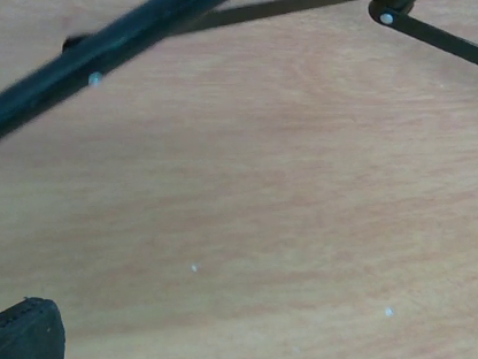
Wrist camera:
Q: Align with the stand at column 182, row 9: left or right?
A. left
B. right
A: A
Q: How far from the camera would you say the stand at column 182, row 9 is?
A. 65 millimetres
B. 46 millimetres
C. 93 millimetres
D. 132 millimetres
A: D
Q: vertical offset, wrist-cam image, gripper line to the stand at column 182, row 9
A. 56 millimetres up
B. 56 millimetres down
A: A
